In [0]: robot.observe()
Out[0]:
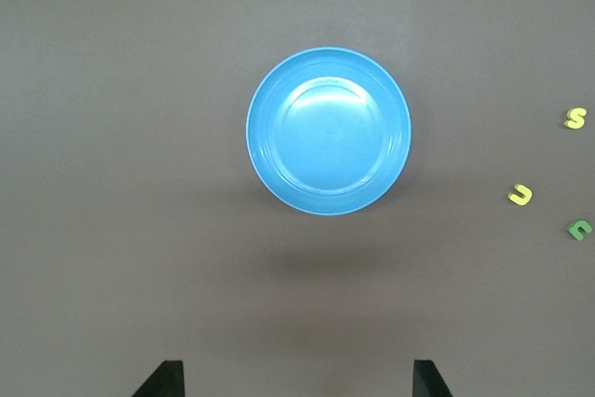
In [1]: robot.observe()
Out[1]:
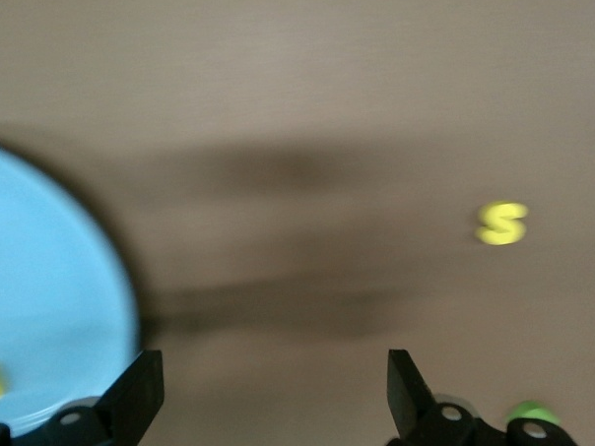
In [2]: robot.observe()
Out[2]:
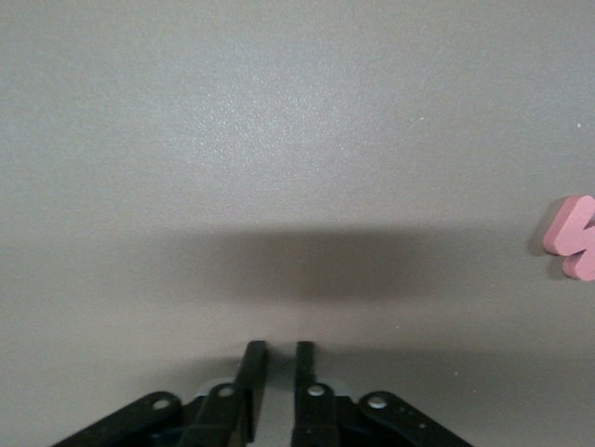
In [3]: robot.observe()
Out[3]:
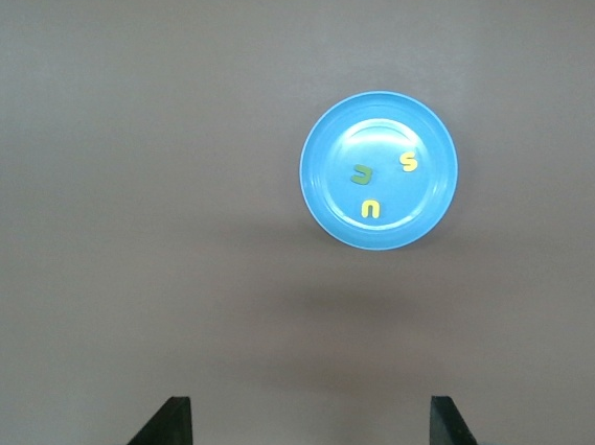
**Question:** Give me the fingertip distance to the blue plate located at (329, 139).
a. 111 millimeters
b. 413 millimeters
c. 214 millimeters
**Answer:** b

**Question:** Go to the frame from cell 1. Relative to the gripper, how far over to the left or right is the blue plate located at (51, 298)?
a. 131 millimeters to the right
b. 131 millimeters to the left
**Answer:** b

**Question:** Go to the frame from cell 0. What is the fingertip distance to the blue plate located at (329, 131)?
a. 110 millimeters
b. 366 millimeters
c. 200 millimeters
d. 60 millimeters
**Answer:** b

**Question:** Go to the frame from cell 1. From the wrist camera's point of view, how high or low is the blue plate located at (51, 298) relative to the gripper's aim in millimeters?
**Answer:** 10 millimeters up

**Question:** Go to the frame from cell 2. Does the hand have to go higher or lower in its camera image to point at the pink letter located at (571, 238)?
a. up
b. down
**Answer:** a

